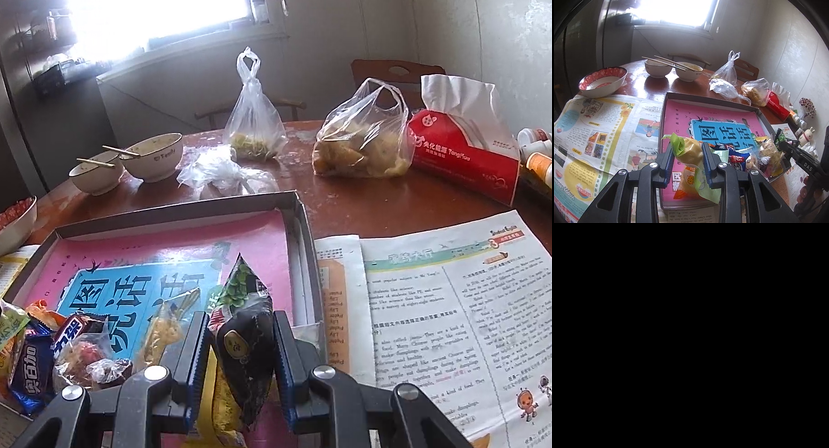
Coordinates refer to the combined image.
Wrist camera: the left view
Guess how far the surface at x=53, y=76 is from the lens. ~24.6 inches
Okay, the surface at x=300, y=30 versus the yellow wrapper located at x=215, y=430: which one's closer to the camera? the yellow wrapper located at x=215, y=430
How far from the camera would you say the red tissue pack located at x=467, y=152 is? ~11.7 inches
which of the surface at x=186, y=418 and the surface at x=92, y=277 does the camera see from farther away the surface at x=92, y=277
